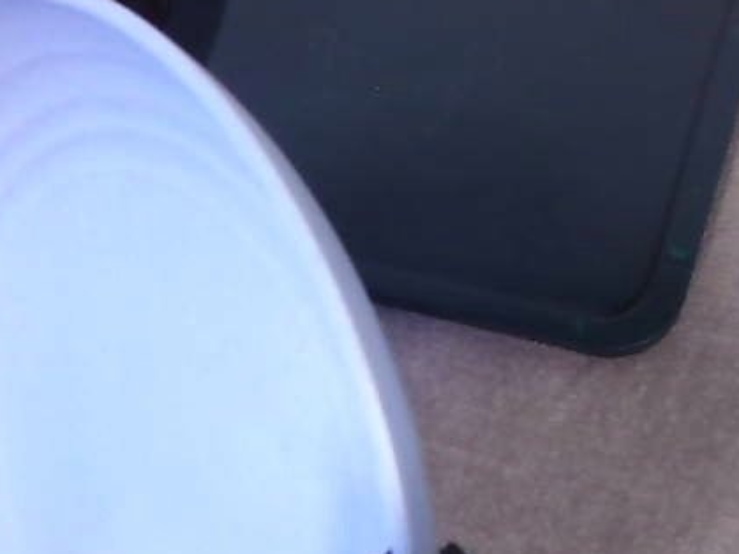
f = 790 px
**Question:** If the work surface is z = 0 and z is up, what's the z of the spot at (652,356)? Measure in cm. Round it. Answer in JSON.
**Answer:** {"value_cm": 0}

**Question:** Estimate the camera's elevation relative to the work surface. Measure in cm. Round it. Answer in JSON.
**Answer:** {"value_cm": 27}

